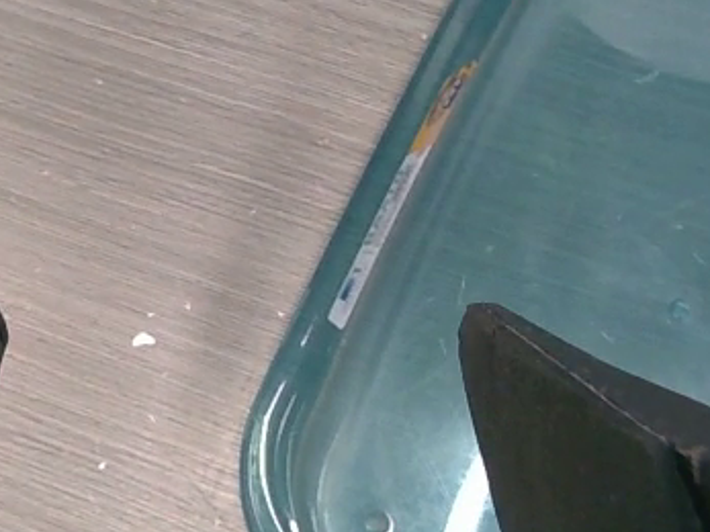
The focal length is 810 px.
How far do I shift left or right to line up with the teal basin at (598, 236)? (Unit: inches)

Right by 5.2 in.

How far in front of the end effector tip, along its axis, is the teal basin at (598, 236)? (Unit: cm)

10.1 cm.

